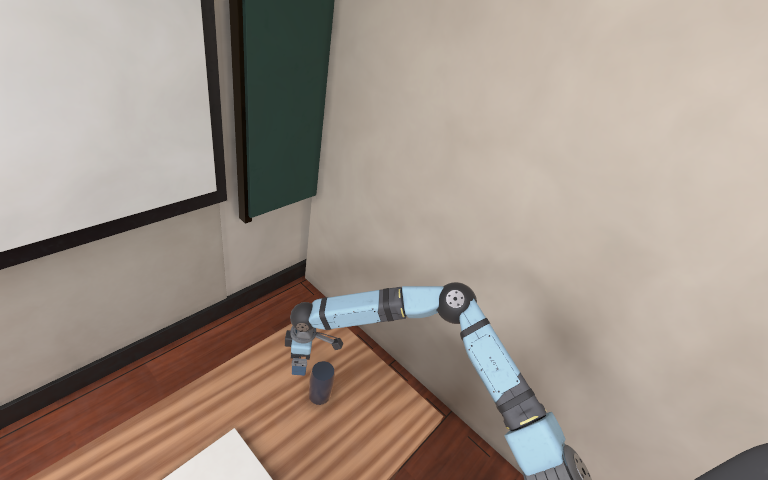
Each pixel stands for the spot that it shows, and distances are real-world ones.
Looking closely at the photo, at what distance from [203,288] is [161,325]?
273 mm

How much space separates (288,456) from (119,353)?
1350 mm

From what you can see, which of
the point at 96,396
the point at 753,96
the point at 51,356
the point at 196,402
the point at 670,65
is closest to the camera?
the point at 753,96

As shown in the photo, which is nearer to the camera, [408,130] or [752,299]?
[752,299]

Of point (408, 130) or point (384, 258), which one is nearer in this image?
point (408, 130)

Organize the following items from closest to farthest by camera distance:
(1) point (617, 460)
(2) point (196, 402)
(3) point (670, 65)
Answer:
(3) point (670, 65) → (2) point (196, 402) → (1) point (617, 460)

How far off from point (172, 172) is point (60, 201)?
0.36m

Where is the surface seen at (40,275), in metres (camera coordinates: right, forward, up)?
(-1.307, 1.515, -0.135)

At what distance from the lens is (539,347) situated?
1633 millimetres

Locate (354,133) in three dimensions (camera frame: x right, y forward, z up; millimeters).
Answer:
(-143, 1925, 515)

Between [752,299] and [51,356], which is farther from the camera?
[51,356]

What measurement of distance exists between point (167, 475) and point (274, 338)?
48.7 cm

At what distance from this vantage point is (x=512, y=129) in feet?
4.55

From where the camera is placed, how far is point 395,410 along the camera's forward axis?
1264 millimetres

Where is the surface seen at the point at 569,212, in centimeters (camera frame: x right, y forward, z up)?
(63.1, 135.4, 9.4)

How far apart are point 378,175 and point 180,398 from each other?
3.998 feet

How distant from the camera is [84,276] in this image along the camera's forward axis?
1643 millimetres

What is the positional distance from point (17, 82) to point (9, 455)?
1.54 metres

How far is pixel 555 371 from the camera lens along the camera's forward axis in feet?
5.32

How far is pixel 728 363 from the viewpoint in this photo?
119.1cm

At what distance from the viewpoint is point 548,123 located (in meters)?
1.30

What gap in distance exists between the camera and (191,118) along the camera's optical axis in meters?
1.49

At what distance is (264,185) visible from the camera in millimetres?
1987
